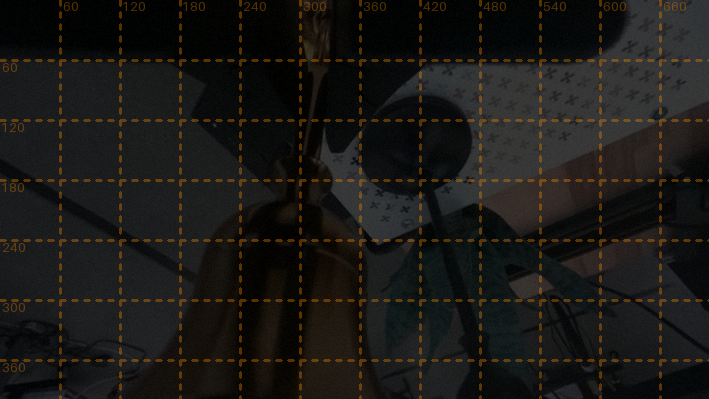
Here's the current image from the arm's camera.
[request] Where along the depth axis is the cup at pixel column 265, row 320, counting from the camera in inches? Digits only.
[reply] 2.4
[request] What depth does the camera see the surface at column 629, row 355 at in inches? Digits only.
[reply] 117.4
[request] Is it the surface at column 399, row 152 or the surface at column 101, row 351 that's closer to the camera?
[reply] surface at column 399, row 152
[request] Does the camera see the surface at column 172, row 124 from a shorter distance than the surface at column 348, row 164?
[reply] No
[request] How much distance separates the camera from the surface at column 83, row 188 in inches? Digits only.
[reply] 57.2
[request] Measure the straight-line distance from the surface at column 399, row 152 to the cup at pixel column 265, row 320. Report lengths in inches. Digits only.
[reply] 6.1
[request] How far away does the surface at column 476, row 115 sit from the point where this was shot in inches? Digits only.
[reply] 8.2
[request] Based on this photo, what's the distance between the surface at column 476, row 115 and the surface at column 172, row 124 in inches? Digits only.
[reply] 52.4
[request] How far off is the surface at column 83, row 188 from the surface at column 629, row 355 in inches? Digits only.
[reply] 156.5
